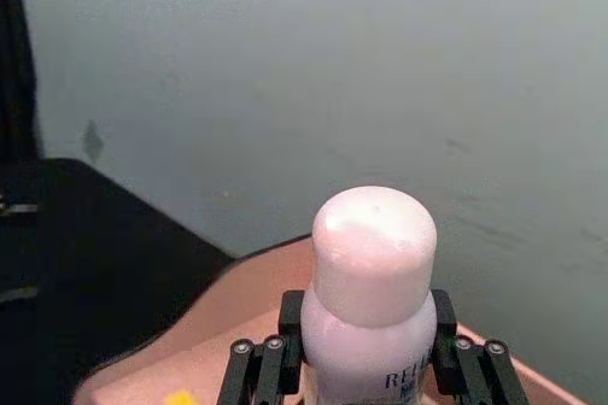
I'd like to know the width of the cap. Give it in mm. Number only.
31
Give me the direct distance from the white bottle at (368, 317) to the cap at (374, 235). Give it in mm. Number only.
22
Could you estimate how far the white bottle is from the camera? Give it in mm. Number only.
124
